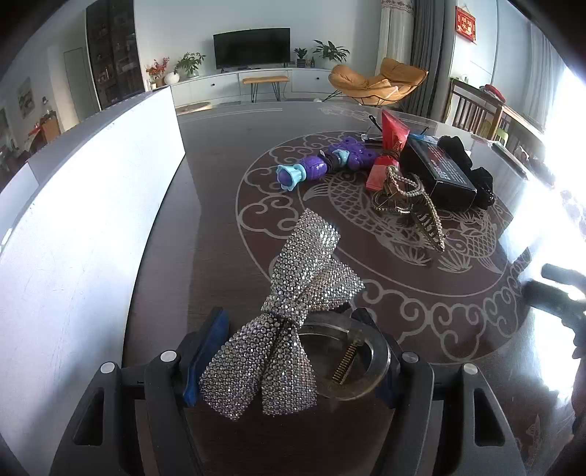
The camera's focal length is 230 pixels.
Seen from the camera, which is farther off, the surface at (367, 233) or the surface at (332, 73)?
surface at (332, 73)
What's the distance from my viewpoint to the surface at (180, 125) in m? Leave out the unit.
0.343
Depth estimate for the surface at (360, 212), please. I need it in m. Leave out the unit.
0.175
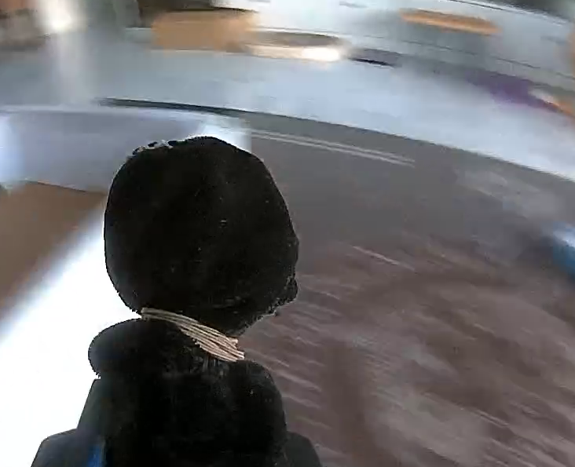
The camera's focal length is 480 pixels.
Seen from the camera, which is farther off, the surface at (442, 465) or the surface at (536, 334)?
surface at (536, 334)
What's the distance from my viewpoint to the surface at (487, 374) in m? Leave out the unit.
0.315
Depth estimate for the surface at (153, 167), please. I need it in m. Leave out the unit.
0.123
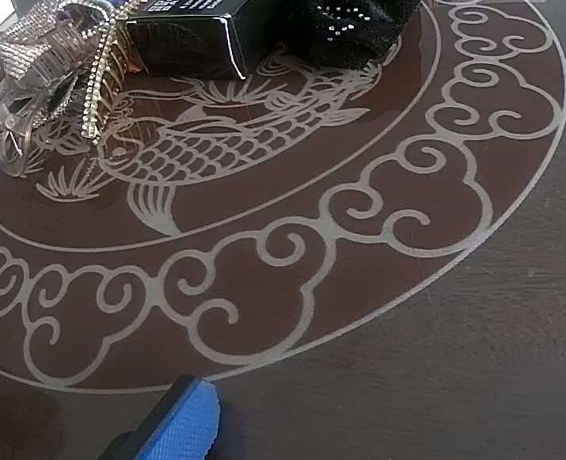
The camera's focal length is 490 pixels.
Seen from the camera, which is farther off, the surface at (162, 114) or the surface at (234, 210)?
surface at (162, 114)
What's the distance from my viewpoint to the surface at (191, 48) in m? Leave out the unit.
0.201
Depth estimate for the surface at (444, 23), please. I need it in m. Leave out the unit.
0.210
